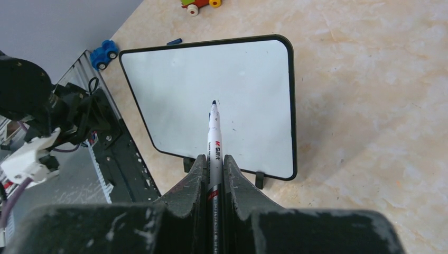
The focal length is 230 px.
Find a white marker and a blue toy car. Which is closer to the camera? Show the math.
White marker: pixel (214, 132), depth ~ 15.5 cm
Blue toy car: pixel (103, 53), depth ~ 67.3 cm
Depths: 15.5 < 67.3
Closer: white marker
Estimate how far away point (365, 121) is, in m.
0.349
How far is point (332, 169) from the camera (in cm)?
35.2
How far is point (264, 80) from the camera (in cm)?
27.6
